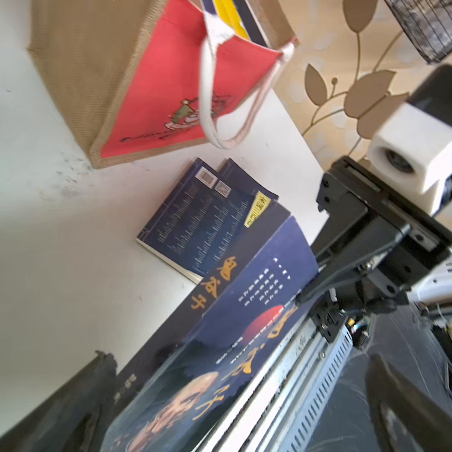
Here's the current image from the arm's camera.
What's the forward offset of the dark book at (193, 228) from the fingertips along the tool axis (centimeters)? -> 28.4 cm.
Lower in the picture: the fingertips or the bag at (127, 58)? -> The fingertips.
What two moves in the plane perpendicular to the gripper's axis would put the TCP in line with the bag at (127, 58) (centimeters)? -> 11.2 cm to the left / 11.3 cm up.
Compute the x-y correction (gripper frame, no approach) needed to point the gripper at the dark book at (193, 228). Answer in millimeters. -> 74 mm to the left / 93 mm down.
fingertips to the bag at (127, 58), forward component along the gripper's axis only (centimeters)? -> 23.0 cm.
